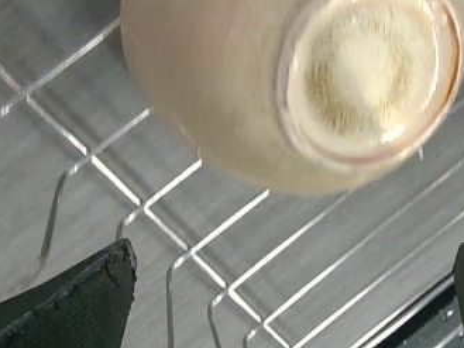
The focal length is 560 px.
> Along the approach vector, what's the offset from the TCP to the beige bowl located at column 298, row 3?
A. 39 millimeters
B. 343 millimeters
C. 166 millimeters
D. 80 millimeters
A. 39 millimeters
